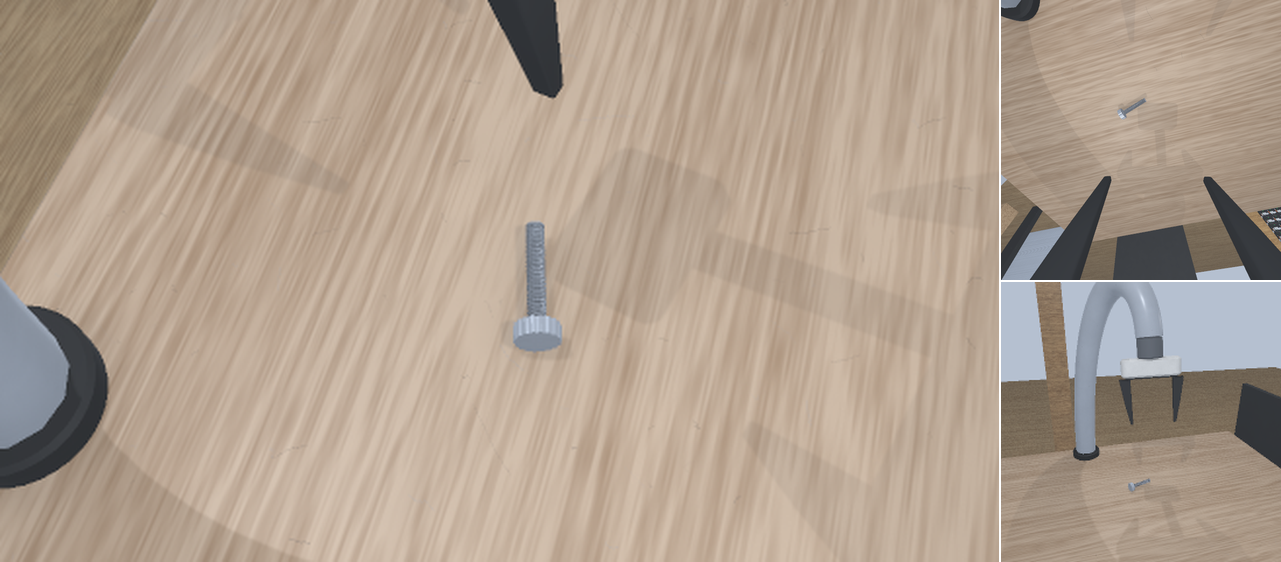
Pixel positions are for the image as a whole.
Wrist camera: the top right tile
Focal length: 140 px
The estimated depth of the bolt at pixel (1124, 112) from the camera is 31.2 centimetres.
Of the two, the spot at (1001, 67) and the spot at (1149, 257), the one nearest the camera is the spot at (1001, 67).
As far as I can tell, the spot at (1150, 145) is 38.0 centimetres from the camera.
